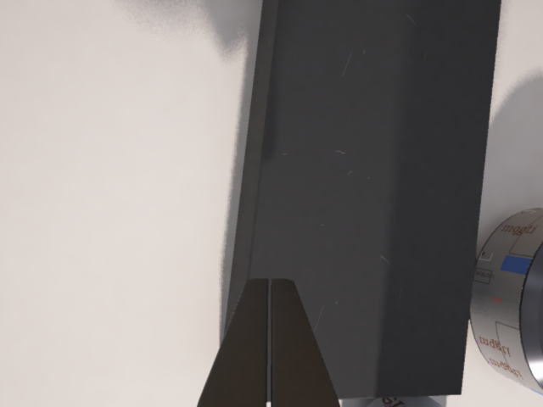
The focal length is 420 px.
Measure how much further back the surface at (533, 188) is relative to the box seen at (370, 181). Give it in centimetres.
6 centimeters
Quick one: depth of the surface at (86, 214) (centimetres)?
14 centimeters
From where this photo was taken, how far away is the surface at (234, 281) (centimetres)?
15 centimeters
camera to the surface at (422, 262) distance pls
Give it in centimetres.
16 centimeters
